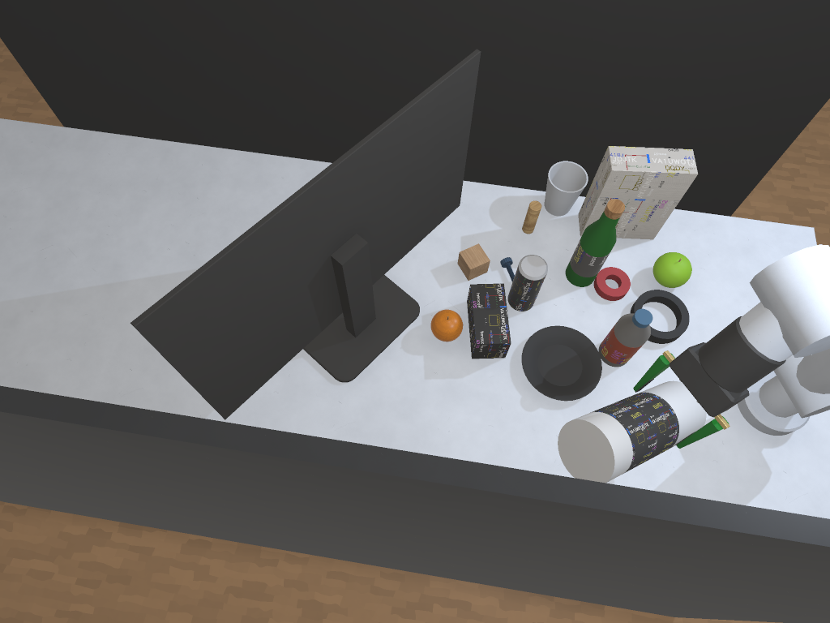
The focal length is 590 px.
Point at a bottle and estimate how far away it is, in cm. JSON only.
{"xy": [626, 337], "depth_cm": 102.5}
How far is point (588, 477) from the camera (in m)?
0.772
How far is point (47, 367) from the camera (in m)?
1.106
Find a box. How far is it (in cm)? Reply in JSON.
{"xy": [488, 321], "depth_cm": 108.3}
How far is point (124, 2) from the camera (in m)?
1.368
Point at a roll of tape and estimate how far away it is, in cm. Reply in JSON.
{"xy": [674, 307], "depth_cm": 116.5}
